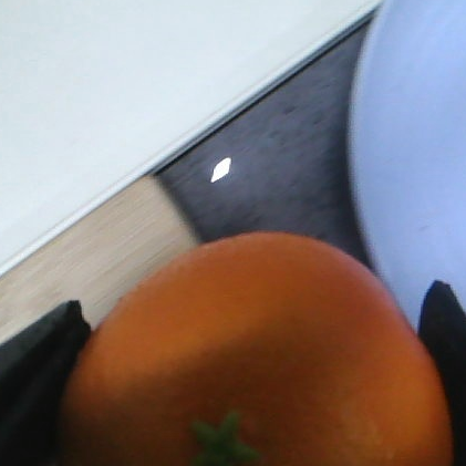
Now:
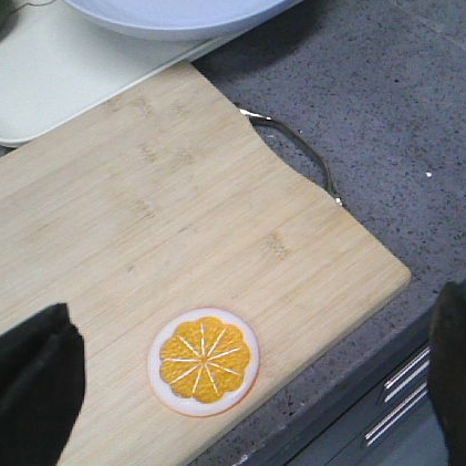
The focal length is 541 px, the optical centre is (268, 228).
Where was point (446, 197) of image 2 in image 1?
out of view
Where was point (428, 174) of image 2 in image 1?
out of view
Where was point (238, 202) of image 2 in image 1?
out of view
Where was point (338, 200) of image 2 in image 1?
out of view
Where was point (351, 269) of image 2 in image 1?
out of view
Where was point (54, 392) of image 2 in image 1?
on the gripper
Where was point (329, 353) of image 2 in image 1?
out of view
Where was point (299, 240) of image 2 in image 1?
out of view
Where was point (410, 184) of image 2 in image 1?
out of view
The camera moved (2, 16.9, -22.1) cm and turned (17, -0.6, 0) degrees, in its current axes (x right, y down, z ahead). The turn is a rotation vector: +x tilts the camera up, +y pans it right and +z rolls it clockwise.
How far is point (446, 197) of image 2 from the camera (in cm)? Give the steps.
Same point in image 1: out of view, so can't triangulate
Depth by eye ≈ 34.7 cm
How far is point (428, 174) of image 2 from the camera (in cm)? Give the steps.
Same point in image 1: out of view, so can't triangulate
Depth by eye ≈ 35.8 cm
